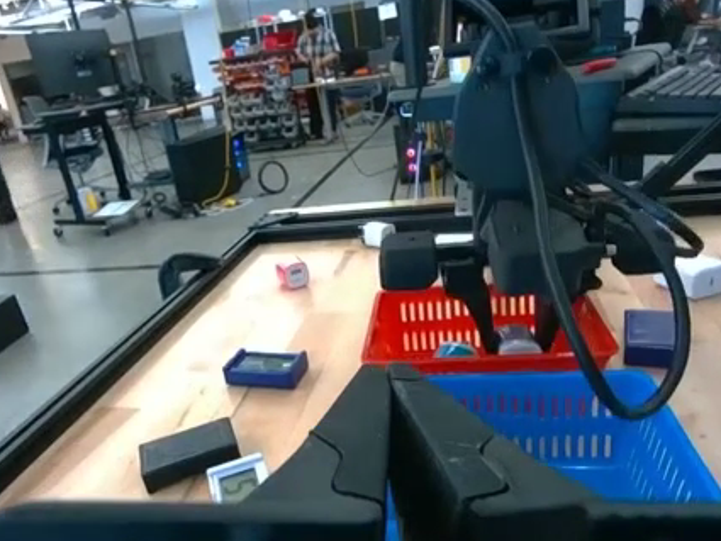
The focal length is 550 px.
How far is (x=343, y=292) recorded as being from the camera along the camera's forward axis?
59.5 cm

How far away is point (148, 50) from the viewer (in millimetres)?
4760

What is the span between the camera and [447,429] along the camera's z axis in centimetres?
7.6

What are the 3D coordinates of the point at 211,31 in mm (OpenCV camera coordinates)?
(-1299, -2072, 4749)

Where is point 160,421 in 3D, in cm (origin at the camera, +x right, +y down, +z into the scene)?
(-15.4, 11.6, 41.2)

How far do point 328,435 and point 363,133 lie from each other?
5.338 metres

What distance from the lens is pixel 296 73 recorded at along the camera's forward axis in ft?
15.843

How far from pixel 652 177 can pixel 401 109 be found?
1.991 ft

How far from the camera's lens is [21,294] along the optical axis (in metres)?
3.097

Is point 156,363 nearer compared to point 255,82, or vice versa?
point 156,363

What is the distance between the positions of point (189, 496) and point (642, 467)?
0.260m

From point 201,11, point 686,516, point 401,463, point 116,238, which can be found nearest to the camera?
point 686,516

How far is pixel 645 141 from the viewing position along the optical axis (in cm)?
93.0

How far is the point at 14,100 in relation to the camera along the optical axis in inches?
189.48

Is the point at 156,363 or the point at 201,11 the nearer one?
the point at 156,363

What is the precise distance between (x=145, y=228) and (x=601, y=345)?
408.7 cm

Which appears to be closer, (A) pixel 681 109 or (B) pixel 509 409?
(B) pixel 509 409

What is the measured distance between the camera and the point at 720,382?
1.236ft

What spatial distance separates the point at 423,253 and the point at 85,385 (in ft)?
0.990

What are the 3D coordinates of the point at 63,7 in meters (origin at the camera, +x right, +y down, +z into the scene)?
(-2.558, -2.264, 4.642)

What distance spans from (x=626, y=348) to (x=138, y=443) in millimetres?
363

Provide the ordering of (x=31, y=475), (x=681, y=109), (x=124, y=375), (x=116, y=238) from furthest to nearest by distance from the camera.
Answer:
(x=116, y=238), (x=681, y=109), (x=124, y=375), (x=31, y=475)

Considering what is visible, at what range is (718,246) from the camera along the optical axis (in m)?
0.584
